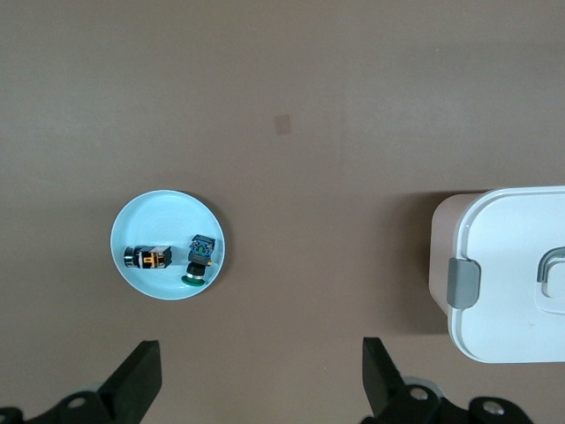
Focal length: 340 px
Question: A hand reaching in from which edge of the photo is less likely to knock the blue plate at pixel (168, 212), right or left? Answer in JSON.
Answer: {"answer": "right"}

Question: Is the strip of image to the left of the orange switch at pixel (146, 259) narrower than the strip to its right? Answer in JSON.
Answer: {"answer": "yes"}

